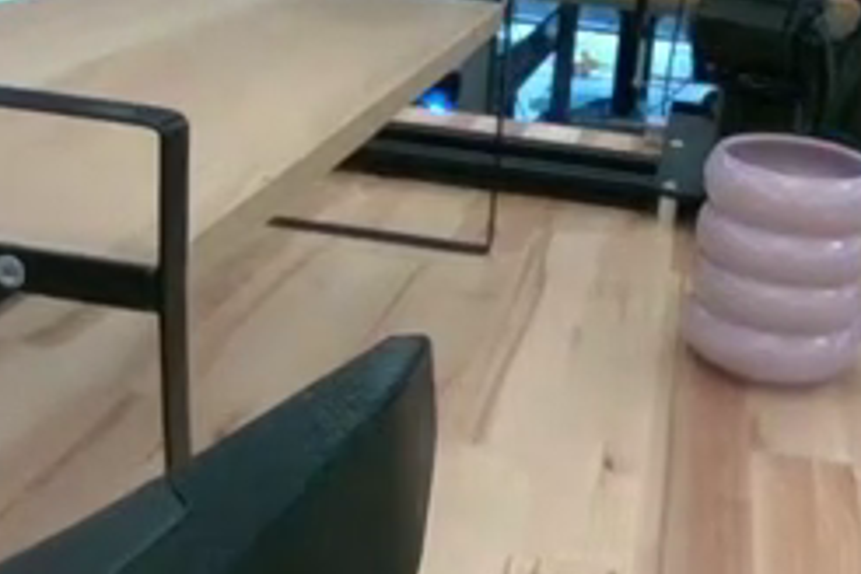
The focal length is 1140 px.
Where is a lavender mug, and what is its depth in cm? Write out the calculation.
Location: (782, 323)
Opposite edges: (809, 383), (845, 147)
Size in pixels = √((845 − 809)² + (383 − 147)²) = 239 px
Actual size ≈ 11.9 cm
Distance from the camera = focal length × actual size / size in pixels = 1140 × 11.9 / 239 = 56.8 cm
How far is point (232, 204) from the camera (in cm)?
28.7
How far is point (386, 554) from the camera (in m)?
0.089
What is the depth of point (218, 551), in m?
0.065
